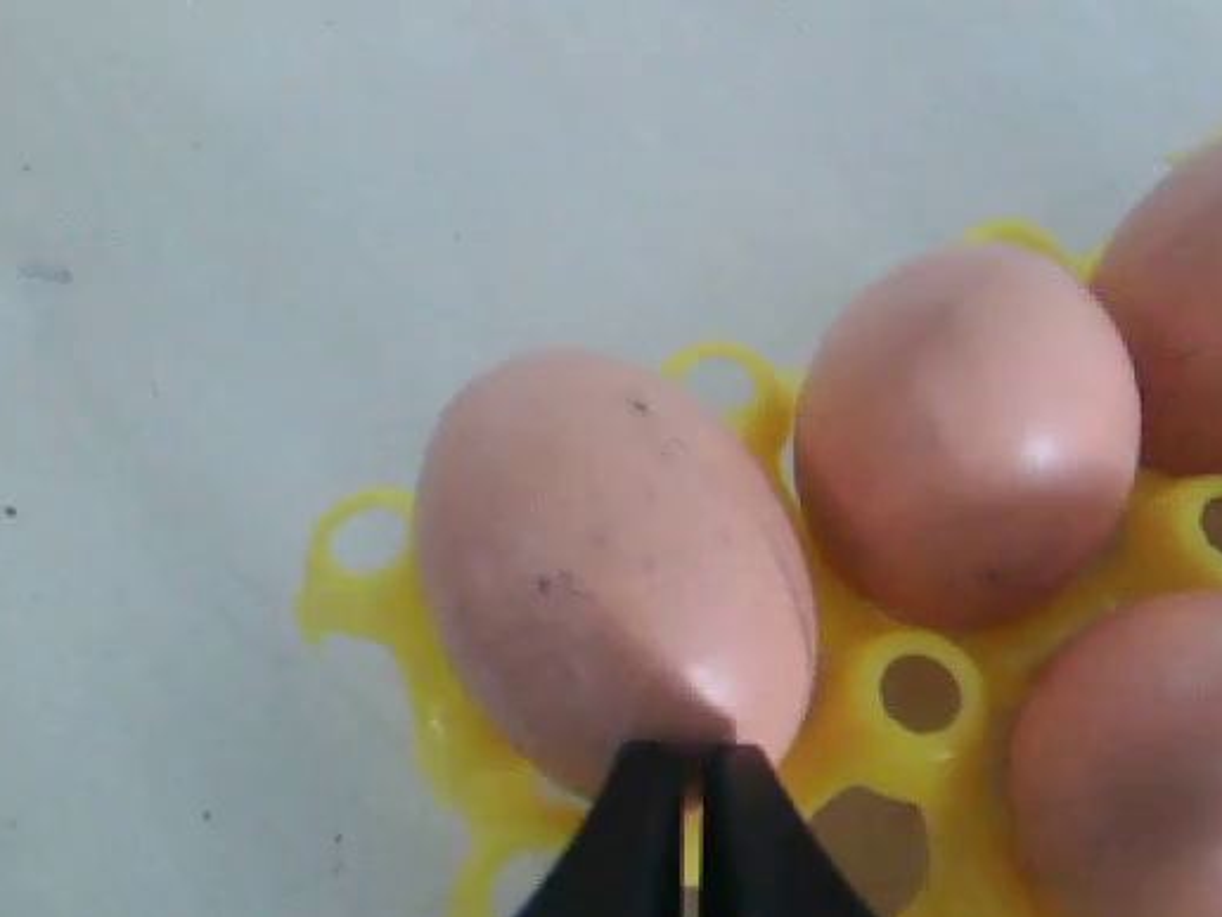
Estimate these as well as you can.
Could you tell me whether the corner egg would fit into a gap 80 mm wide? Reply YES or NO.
YES
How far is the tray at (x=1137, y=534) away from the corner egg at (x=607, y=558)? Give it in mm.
73
